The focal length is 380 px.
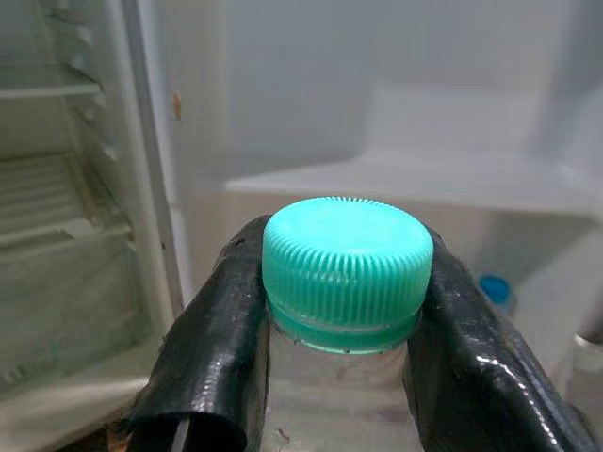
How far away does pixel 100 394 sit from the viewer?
52.7 cm

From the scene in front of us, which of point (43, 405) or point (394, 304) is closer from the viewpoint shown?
point (394, 304)

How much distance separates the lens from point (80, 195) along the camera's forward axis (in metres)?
0.51

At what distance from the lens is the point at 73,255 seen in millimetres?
470

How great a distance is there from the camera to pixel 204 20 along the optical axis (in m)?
0.24

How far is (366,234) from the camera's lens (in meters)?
0.07

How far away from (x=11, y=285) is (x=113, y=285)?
0.374 feet

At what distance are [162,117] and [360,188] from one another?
135mm

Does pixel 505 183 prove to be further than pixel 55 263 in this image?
No

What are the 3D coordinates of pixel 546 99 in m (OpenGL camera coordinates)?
(0.181, 0.091, -0.276)

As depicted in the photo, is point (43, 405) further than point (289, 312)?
Yes

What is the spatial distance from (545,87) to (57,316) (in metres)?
0.59

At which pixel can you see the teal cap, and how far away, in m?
[347,269], 0.060 m

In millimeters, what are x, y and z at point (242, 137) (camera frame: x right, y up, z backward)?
(-46, 67, -294)

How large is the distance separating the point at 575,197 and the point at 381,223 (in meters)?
0.26

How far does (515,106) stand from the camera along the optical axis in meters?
0.28

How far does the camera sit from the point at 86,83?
407 millimetres

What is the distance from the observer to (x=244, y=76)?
276mm
